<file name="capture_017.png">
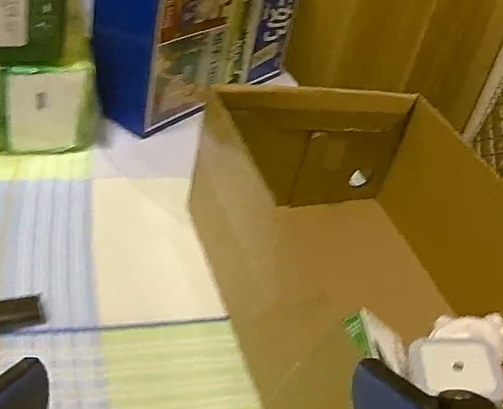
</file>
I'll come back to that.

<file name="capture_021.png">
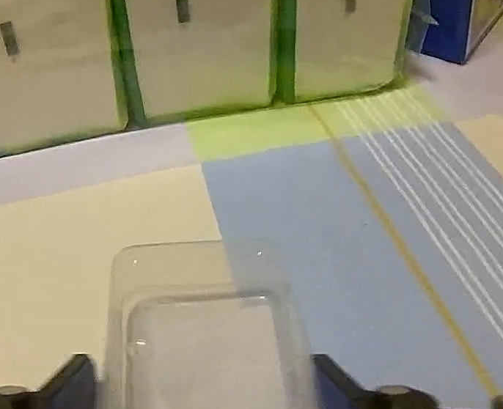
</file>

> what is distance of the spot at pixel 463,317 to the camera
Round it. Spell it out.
nineteen centimetres
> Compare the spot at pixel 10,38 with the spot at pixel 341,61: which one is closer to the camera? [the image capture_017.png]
the spot at pixel 10,38
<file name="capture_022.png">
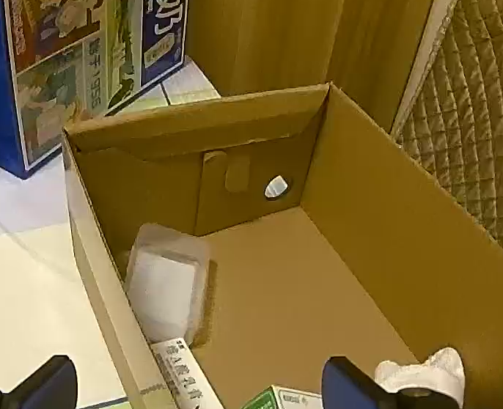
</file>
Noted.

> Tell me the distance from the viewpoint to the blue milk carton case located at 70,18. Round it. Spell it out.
forty-four centimetres
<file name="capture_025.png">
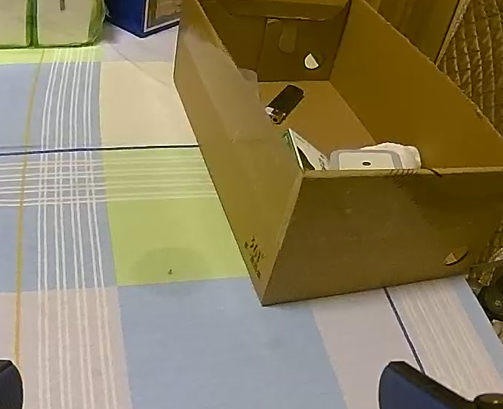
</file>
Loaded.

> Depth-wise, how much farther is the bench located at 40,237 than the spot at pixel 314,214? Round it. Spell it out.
seven centimetres
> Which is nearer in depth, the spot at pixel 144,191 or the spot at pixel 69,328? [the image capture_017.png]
the spot at pixel 69,328
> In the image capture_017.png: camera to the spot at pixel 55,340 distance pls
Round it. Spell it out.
thirty-six centimetres
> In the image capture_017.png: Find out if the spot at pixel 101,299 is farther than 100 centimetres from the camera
nope
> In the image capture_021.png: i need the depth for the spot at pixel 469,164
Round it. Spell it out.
twenty-six centimetres
